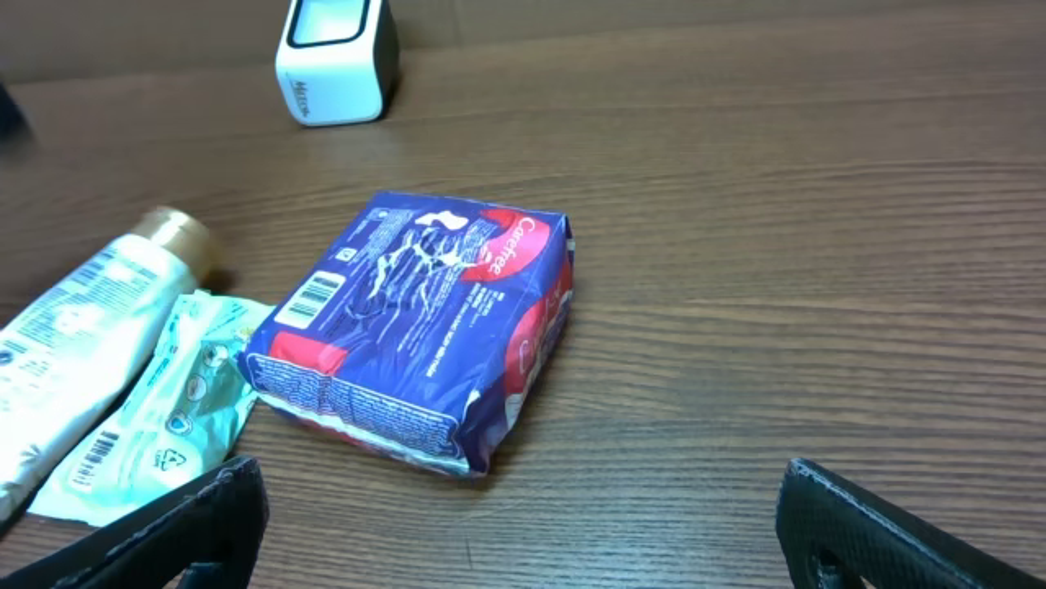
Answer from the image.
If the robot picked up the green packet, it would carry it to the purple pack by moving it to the right in the frame.
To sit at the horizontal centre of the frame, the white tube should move right.
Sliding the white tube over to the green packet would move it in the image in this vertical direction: down.
